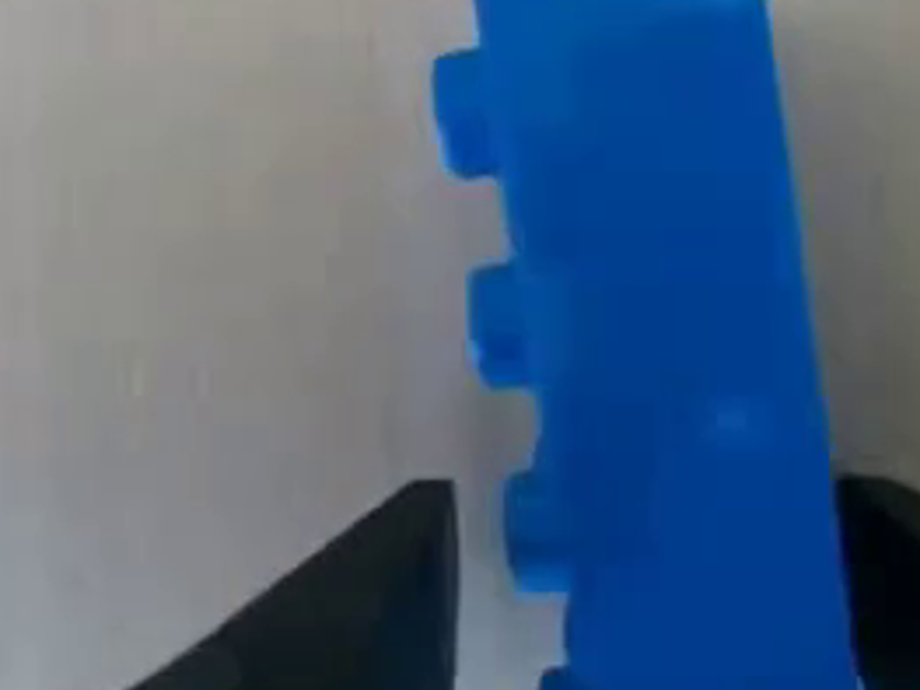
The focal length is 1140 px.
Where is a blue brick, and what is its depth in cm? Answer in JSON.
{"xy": [655, 390], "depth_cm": 7.5}
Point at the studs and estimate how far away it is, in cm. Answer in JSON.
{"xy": [543, 534], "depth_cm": 7.7}
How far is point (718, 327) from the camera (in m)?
0.074
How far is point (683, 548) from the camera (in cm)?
7.6
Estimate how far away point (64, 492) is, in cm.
10.6
